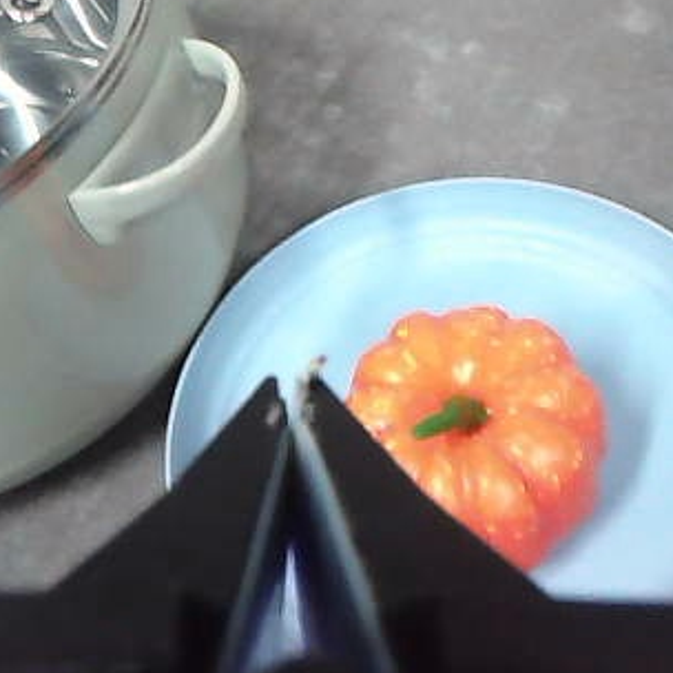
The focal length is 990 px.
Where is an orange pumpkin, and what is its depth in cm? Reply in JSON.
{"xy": [479, 399], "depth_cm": 29.2}
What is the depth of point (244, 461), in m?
0.102
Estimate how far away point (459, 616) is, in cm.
5.7
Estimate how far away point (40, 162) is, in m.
0.284
